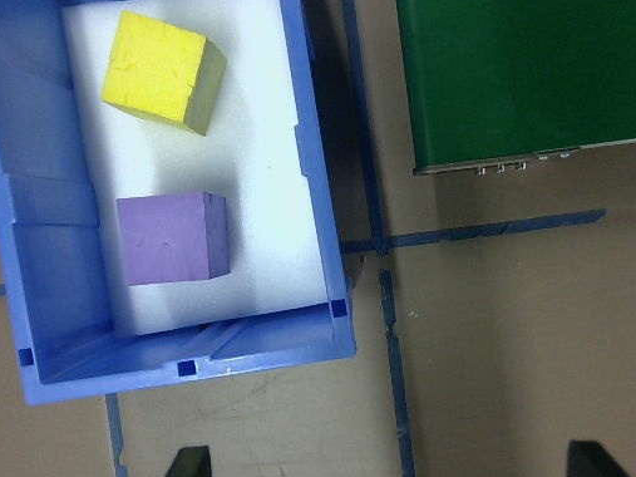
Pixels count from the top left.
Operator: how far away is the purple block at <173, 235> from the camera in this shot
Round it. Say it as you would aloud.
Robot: thirty-eight centimetres
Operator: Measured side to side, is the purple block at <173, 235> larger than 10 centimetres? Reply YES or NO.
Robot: NO
